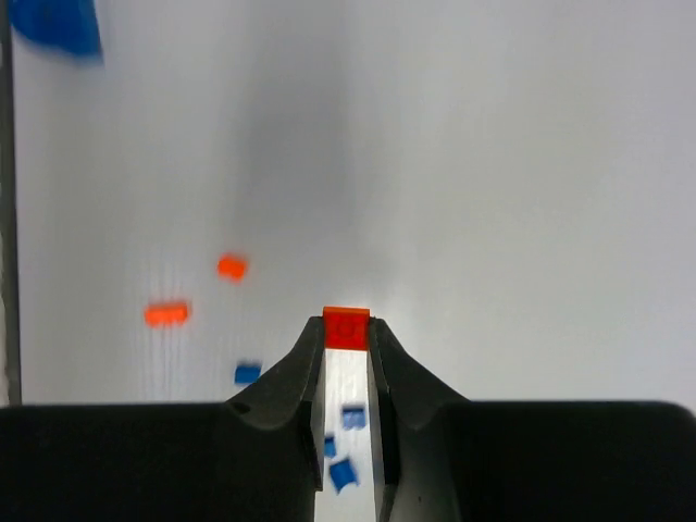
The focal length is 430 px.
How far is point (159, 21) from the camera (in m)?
0.244
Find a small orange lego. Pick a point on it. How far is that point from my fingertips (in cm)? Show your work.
Where the fingertips would meet: at (347, 328), depth ≈ 14.9 cm
Small orange lego: at (233, 265), depth ≈ 26.1 cm
Ahead = object depth - fingertip depth = 26.1 - 14.9 = 11.2 cm
Right of the fingertips ≈ -7.2 cm
Down from the fingertips ≈ -2.2 cm
Total distance = sqrt(ahead^2 + right^2 + down^2) = sqrt(11.2^2 + (-7.2)^2 + (-2.2)^2) = 13.5 cm
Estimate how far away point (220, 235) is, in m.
0.261
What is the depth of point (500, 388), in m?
0.287
